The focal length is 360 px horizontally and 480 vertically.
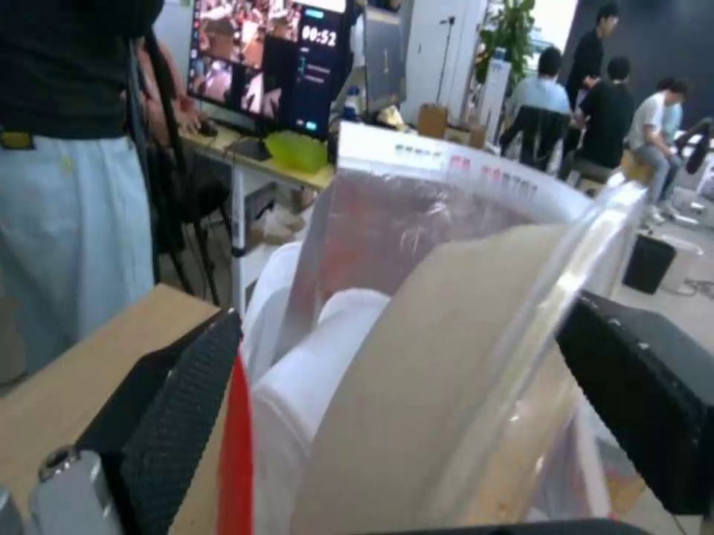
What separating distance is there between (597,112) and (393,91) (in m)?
2.184

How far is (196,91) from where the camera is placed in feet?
4.417

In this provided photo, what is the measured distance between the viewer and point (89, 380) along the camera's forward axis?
0.512m

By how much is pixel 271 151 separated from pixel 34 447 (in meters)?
0.989

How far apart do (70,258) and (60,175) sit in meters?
0.136

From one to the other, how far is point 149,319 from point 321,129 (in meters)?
0.788

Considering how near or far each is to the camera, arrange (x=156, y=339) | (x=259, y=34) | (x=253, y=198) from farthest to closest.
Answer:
(x=253, y=198) > (x=259, y=34) > (x=156, y=339)

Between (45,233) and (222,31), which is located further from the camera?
(222,31)

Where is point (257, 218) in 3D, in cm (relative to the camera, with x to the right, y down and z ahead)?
(-44.2, -17.1, 162.1)

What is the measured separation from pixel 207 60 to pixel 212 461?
119.8 centimetres

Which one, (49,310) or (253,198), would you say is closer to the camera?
(49,310)

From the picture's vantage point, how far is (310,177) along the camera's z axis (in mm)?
1253

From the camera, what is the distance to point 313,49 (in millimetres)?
1201

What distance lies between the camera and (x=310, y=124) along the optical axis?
1.243 m

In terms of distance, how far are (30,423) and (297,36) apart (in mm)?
1076

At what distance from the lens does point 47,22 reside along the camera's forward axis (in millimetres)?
644

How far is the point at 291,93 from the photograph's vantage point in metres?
1.245

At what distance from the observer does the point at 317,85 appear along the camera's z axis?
3.989 ft

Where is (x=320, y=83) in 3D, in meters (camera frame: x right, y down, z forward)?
(-0.119, -0.467, 1.212)

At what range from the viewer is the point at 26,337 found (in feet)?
2.880

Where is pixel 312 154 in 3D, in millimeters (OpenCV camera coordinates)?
(-153, -301, 1271)

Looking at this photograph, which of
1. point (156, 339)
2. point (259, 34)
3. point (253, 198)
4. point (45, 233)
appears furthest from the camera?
point (253, 198)

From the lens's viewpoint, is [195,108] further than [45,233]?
Yes
